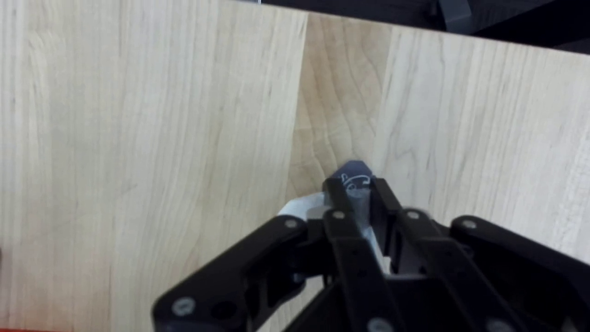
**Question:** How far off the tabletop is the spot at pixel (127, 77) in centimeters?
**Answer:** Measured up from the tabletop, the spot at pixel (127, 77) is at 0.0 centimetres.

